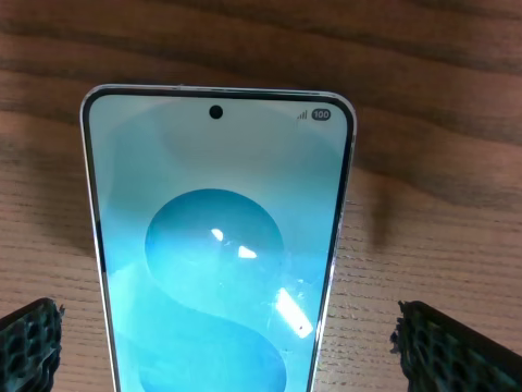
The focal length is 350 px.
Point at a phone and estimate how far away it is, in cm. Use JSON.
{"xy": [218, 162], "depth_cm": 9.1}
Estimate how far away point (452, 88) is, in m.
0.09
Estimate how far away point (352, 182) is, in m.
0.10
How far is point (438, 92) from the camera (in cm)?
9.2
